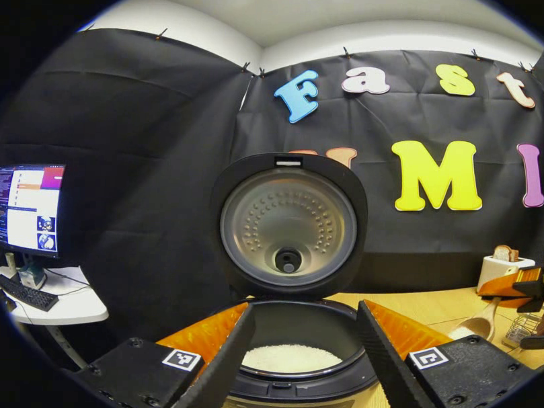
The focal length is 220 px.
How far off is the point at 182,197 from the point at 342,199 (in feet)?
2.570

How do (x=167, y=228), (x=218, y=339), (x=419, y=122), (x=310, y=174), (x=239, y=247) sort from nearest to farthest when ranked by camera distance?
1. (x=218, y=339)
2. (x=310, y=174)
3. (x=239, y=247)
4. (x=419, y=122)
5. (x=167, y=228)

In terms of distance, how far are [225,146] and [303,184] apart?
0.893 m

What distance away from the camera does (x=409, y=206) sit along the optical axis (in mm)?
623

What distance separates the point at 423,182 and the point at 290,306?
63.6cm

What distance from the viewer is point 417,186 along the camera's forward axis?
612mm

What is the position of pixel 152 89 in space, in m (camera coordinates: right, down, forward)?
(-0.540, -0.556, 0.690)

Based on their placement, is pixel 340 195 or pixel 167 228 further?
pixel 167 228

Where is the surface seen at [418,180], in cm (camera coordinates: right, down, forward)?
(50.0, -10.2, 61.0)

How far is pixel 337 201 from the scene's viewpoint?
0.272 m

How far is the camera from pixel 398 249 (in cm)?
62.1

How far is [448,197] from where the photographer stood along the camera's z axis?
53.9cm

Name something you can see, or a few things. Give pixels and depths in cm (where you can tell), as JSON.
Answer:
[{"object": "rice cooker", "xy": [298, 379]}, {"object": "raised lid", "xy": [288, 224], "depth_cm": 30.4}]

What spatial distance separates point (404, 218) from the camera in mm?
628

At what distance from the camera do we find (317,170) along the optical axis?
0.840 feet

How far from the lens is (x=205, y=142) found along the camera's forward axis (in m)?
0.966

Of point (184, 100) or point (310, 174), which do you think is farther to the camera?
point (184, 100)

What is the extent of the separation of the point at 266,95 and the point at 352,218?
1.105 metres
